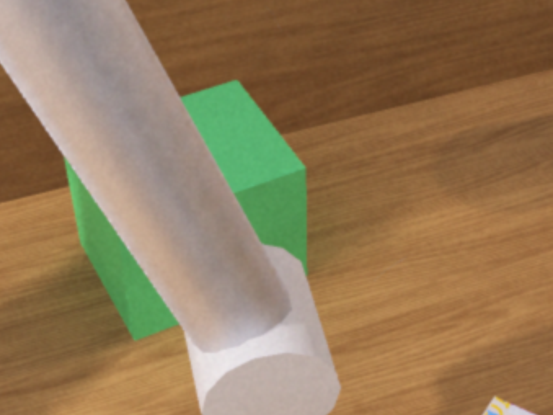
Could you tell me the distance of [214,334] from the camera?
1.554ft

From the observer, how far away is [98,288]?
0.763 m

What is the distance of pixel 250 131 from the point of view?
72.9 cm

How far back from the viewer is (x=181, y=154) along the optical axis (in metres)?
0.417

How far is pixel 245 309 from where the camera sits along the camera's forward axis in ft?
1.534

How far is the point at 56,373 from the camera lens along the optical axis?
2.346 ft

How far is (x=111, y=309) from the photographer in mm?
750

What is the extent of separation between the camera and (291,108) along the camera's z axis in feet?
3.961

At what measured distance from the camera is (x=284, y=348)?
0.475 metres
